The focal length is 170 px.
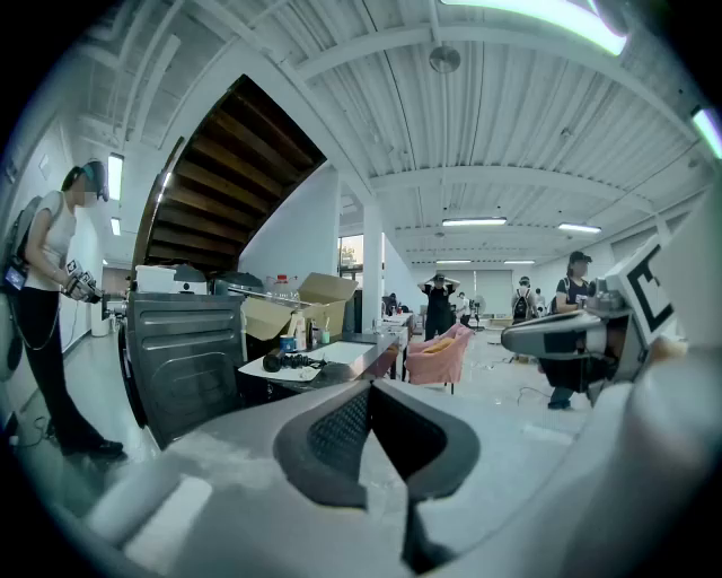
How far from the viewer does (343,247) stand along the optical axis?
4.464 meters

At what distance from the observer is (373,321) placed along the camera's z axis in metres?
2.041

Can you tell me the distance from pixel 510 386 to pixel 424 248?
379.3 cm

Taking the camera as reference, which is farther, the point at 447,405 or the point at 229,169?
the point at 229,169

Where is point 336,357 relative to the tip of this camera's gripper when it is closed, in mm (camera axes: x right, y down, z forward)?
(-151, 270, 710)

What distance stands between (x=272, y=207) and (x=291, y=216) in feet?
0.936

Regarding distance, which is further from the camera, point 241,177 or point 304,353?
point 241,177

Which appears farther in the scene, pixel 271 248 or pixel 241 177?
pixel 271 248

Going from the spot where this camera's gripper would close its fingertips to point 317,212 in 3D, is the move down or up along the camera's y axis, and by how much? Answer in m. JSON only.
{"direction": "up", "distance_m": 0.960}

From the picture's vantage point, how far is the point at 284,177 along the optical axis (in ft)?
5.304

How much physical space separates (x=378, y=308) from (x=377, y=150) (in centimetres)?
202.1

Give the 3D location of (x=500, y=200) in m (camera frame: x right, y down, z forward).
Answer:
(2.271, -1.562, 2.207)

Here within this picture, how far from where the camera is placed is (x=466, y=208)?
266.1cm

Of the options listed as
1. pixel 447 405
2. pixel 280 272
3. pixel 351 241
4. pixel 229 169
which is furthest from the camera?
pixel 351 241

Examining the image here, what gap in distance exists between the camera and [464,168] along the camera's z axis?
5.556 ft

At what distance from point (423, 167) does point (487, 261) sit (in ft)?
12.832

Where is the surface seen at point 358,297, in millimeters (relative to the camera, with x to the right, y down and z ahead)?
(-101, 65, 2479)

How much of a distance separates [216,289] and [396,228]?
3.608 meters

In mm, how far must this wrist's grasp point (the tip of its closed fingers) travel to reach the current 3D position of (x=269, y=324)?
913

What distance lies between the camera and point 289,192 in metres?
1.774

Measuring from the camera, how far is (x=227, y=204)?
1.512 meters

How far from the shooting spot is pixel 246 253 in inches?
85.81

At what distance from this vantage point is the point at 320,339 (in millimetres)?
1074

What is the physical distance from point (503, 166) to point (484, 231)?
1955mm

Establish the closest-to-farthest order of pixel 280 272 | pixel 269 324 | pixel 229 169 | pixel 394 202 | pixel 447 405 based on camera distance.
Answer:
pixel 447 405
pixel 269 324
pixel 229 169
pixel 280 272
pixel 394 202

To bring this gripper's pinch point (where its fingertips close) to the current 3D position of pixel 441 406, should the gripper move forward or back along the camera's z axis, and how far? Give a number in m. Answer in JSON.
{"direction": "back", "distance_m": 0.044}

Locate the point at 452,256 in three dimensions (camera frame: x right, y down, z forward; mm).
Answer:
(2493, -1032, 4473)
